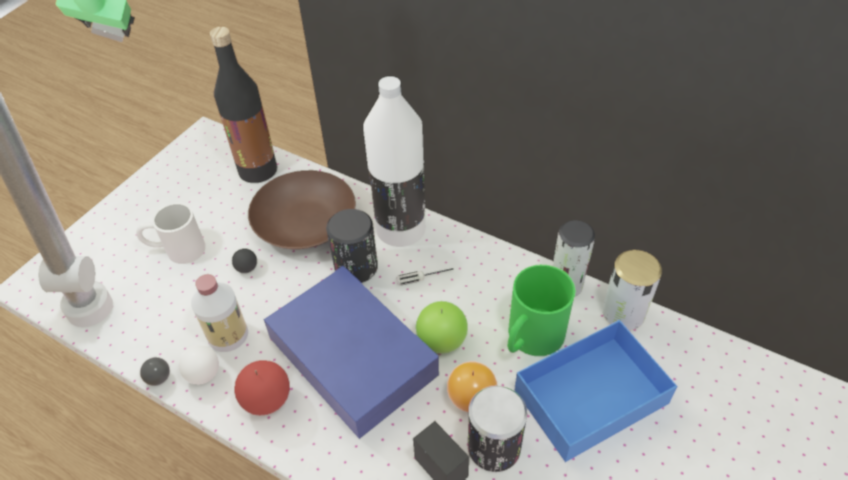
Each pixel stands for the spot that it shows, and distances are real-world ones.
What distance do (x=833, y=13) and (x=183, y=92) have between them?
241.3 cm

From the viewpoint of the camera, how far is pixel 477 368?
3.276 ft

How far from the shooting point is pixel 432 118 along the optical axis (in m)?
1.654

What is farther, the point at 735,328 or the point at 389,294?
the point at 735,328

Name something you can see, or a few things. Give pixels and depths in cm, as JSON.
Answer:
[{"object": "ball", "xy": [154, 371], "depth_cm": 103.9}, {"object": "mug", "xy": [179, 240], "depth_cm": 117.7}]

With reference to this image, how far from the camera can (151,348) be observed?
3.645 feet

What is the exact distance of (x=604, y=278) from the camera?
1.718m

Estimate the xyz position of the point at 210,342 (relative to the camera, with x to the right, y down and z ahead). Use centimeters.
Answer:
(-32.5, 15.6, 109.1)

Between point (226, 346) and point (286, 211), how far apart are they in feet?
0.968

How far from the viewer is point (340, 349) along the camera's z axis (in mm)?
1036

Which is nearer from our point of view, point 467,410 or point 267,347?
point 467,410

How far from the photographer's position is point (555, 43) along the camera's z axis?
1340 mm

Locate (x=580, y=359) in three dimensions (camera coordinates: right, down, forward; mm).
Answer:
(235, 179, 1073)

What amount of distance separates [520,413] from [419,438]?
137mm

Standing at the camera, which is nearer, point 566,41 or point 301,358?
point 301,358

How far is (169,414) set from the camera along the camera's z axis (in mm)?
1943

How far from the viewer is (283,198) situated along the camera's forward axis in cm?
130.1

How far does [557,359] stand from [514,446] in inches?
6.85
